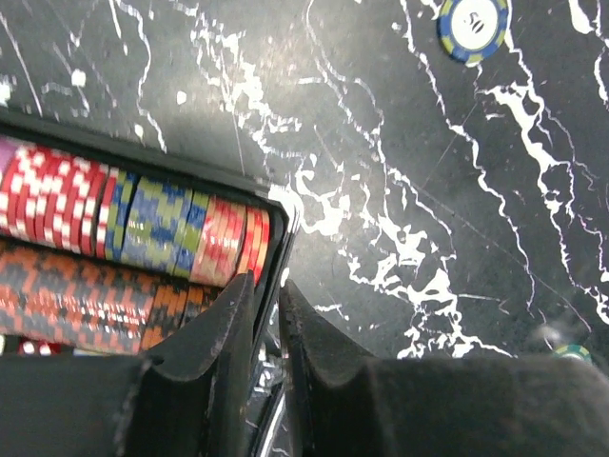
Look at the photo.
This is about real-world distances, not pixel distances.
Give an estimate of the distance between the spot at 139,307 and the spot at 555,23.
269 millimeters.
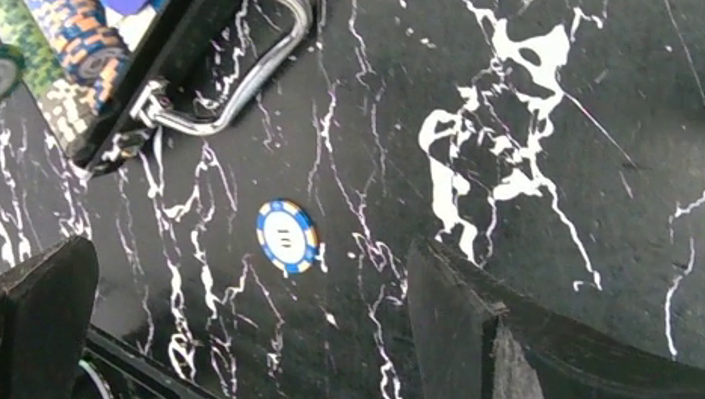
Give an estimate of the distance between the spot at 227,94 and the spot at 358,298.
126 millimeters.
